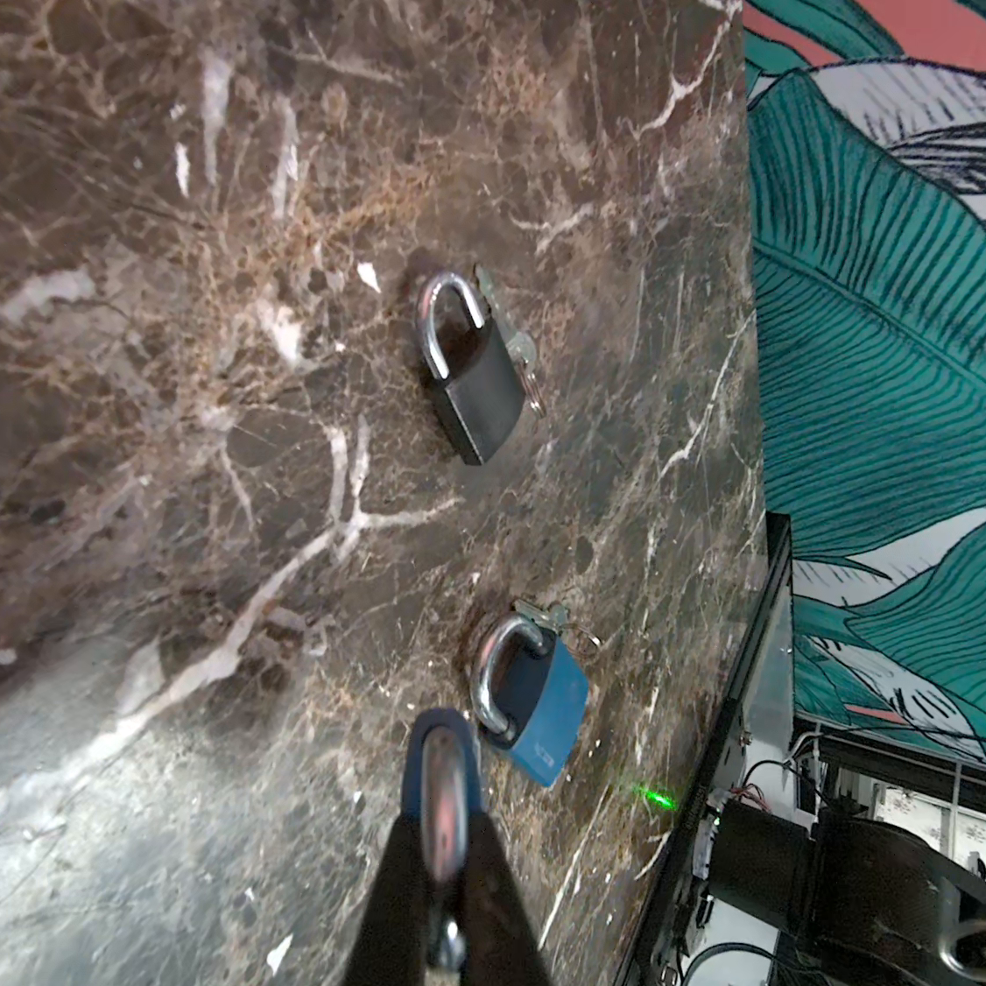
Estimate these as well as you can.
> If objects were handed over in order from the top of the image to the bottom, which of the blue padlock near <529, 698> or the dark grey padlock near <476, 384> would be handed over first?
the dark grey padlock
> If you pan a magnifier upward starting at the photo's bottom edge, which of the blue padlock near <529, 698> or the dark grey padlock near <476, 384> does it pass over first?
the blue padlock
